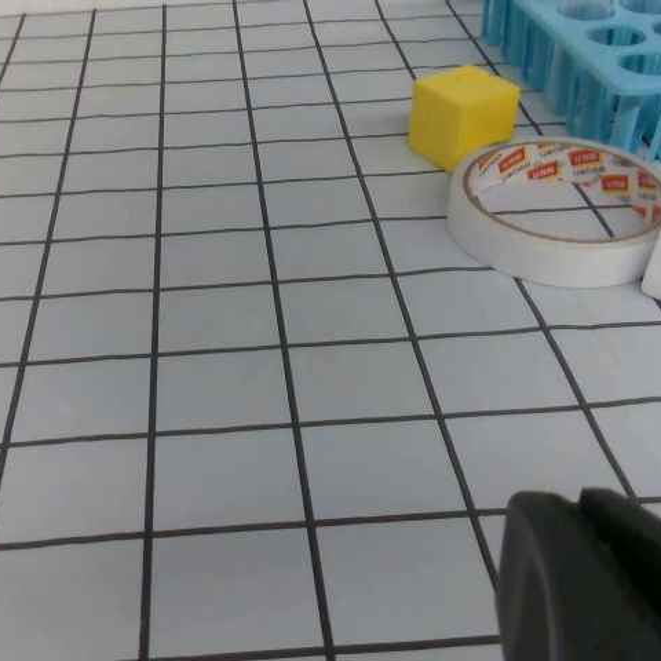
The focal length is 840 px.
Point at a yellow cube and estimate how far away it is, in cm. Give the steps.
Location: (464, 106)
Opposite edges: (412, 114), (513, 124)
Span in the image = sqrt((513 - 412)^2 + (124 - 114)^2) = 101 px
True span: about 4.9 cm
Depth = focal length * true span / span in the image = 840 * 4.9 / 101 = 40.8 cm
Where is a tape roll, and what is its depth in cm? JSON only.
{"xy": [532, 255], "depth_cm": 34.1}
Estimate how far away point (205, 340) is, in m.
0.325
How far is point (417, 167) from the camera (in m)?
0.425
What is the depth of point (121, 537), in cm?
25.4
